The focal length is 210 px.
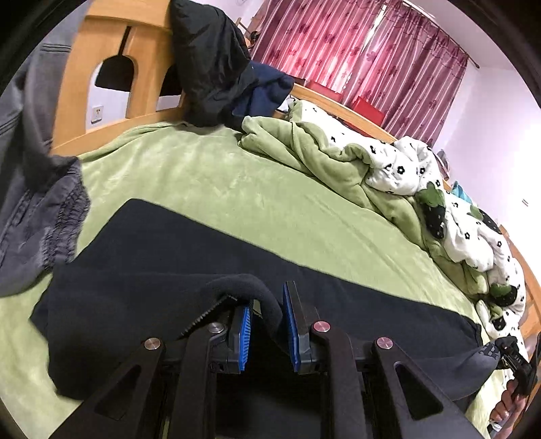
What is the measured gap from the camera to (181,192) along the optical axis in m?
0.331

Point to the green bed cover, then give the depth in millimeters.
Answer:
(257, 199), 400 millimeters

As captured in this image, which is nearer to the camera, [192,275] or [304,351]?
[304,351]

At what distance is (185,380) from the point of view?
48 millimetres

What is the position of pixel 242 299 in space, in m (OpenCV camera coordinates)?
(-0.012, 0.033, 0.103)

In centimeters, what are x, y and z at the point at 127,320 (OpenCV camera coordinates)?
(-12.6, 7.9, 14.5)

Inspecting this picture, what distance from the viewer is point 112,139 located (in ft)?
1.116

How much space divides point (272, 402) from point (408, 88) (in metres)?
2.587

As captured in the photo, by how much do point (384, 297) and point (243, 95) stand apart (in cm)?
74.4

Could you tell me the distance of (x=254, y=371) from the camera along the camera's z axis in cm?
15.6

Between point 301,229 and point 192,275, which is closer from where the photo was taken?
point 192,275

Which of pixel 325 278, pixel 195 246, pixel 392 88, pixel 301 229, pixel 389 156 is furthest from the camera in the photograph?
pixel 392 88

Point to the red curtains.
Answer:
(355,64)

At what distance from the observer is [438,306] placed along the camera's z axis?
0.342 meters

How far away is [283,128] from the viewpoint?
57.5 centimetres

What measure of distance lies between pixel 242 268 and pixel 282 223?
0.484 feet

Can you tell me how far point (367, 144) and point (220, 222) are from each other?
0.479 meters

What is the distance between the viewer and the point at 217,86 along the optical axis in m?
0.483

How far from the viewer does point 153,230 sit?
0.756 feet
